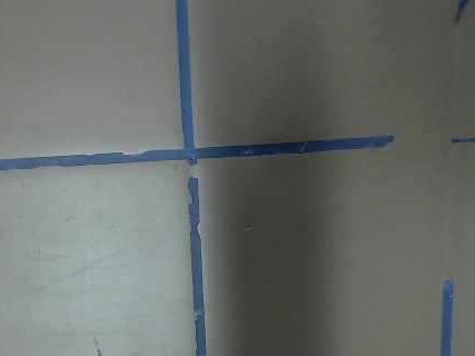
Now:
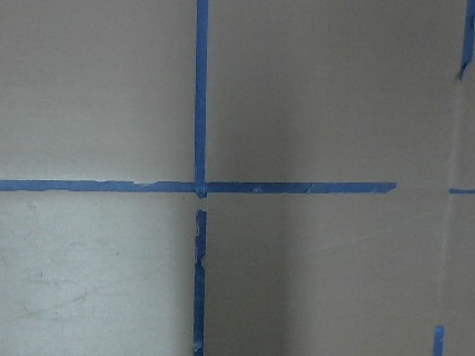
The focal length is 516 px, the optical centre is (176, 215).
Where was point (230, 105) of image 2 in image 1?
[215, 67]
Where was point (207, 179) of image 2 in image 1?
[197, 145]
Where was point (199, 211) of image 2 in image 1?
[191, 178]
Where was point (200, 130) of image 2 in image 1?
[186, 96]
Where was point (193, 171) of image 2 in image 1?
[181, 138]
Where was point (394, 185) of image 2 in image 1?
[391, 138]
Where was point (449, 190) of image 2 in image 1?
[453, 140]
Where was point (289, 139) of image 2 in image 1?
[278, 98]
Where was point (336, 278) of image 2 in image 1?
[336, 239]
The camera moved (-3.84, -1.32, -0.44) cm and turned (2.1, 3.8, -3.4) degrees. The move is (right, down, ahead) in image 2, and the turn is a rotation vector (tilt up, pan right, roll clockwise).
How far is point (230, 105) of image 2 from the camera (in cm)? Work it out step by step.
Same point in image 1: (215, 67)
Lens distortion: small
With the camera's turn undone = (215, 67) rotated by (-2.1, -3.8, 3.4) degrees = (189, 89)
Shift in x = 189 - 230 = -41 px
Pixels from centre = 189 - 176 = 13 px
Depth = (focal length * move right - pixels from centre * move ahead) / shift = (516 * (-3.84) - 13 * (-0.44)) / (-41) = (-1981.44 - (-5.72)) / (-41) = -1975.72 / (-41) = 48.2 cm
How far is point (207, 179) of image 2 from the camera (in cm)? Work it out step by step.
Same point in image 1: (197, 145)
Lens distortion: small
With the camera's turn undone = (197, 145) rotated by (-2.1, -3.8, 3.4) degrees = (166, 165)
Shift in x = 166 - 207 = -41 px
Pixels from centre = 166 - 176 = -10 px
Depth = (focal length * move right - pixels from centre * move ahead) / shift = (516 * (-3.84) - (-10) * (-0.44)) / (-41) = (-1981.44 - 4.4) / (-41) = -1985.84 / (-41) = 48.4 cm
